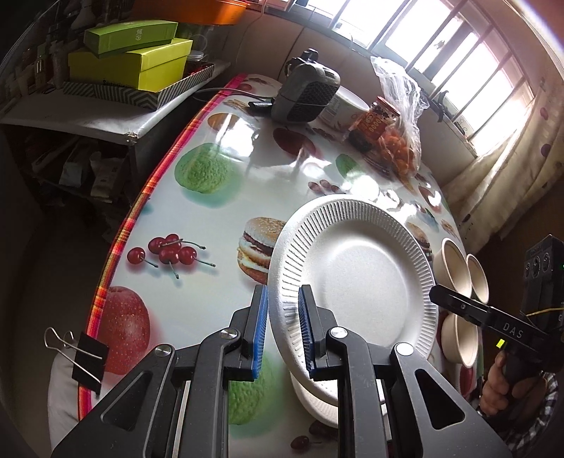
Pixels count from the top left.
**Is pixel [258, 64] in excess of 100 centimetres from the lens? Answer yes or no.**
no

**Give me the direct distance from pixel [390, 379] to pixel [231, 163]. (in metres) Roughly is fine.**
0.28 metres

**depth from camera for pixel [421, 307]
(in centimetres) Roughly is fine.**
17 centimetres

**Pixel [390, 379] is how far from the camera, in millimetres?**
61 millimetres

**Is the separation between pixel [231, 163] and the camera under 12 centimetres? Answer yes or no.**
no

